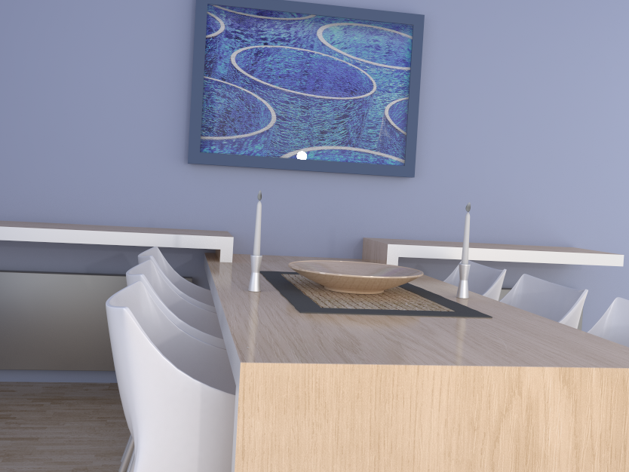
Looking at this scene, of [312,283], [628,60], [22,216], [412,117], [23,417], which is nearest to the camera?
[312,283]

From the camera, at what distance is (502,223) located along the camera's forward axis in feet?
12.9

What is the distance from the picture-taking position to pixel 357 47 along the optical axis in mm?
3632

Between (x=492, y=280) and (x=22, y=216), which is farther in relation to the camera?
(x=22, y=216)

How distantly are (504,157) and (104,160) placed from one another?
7.40 ft

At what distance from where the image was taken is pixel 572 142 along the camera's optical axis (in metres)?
3.99

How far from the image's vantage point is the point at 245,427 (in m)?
1.34

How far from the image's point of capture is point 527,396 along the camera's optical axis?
1.45m

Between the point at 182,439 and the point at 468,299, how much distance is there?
1280mm

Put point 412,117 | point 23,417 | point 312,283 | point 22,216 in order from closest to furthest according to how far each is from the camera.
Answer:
point 312,283, point 23,417, point 22,216, point 412,117

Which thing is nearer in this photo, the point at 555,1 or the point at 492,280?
the point at 492,280

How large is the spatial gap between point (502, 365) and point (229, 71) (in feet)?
8.24

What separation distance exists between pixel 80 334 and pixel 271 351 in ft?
7.60

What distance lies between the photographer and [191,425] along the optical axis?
1.47m

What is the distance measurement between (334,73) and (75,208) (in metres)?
1.56

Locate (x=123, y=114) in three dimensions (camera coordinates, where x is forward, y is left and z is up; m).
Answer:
(3.49, 1.01, 0.64)

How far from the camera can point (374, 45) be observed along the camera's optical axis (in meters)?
3.65

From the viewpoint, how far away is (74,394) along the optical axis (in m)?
3.33

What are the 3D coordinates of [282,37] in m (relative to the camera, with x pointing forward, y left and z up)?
(3.55, 0.17, 1.06)

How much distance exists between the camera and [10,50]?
3356 mm

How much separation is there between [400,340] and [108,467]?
1448mm

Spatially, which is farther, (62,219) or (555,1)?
(555,1)

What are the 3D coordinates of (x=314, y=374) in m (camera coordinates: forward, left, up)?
(1.36, 0.00, -0.28)
